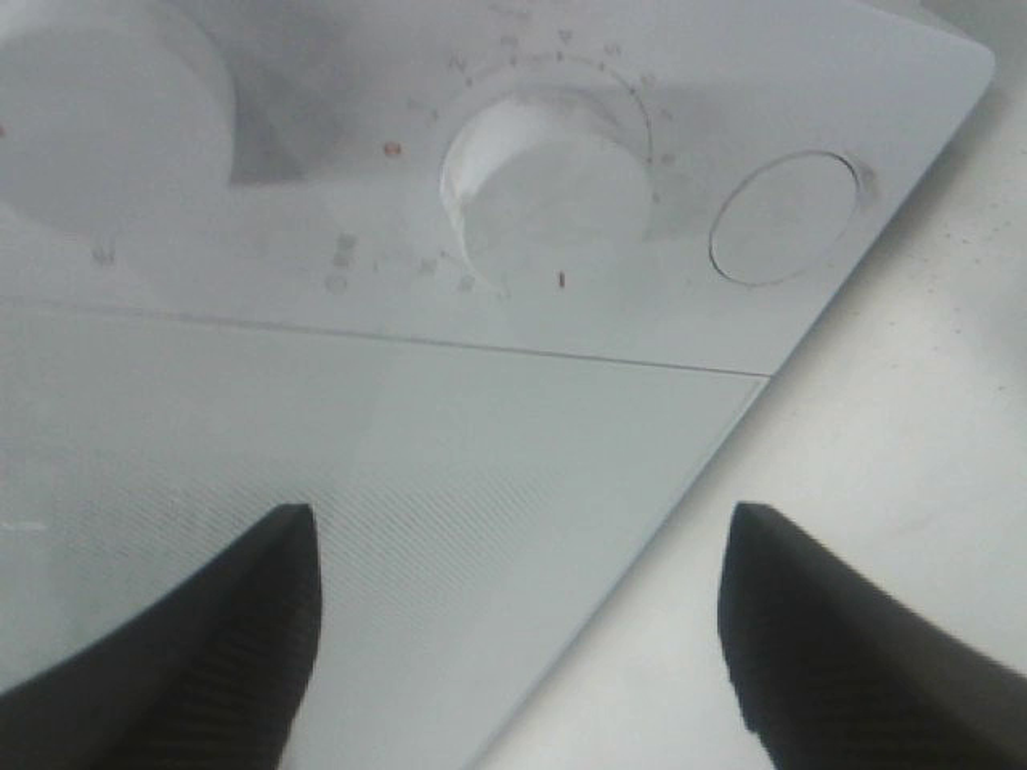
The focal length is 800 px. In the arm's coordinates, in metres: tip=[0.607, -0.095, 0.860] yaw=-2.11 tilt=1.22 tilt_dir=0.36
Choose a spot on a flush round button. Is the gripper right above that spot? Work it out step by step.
Flush round button: pixel (782, 220)
Where the gripper would land: (1021, 566)
Error right in the picture: about -0.012 m
Error up in the picture: about 0.076 m
Picture right, in the arm's axes = (cos(yaw), sin(yaw)) = (cos(-2.11), sin(-2.11)) = (-0.513, -0.858)
Picture up, in the arm's axes = (-sin(yaw), cos(yaw)) = (0.858, -0.513)
Move = error right * picture right + error up * picture up = -0.012 * (-0.513, -0.858) + 0.076 * (0.858, -0.513) = (0.071, -0.029) m
New position = tip + move = (0.607, -0.095) + (0.071, -0.029) = (0.678, -0.124) m
Length of the move = sqrt(0.071^2 + (-0.029)^2) = 0.077 m
Lined up (within 0.02 m)? 0.077 >= 0.02, so no
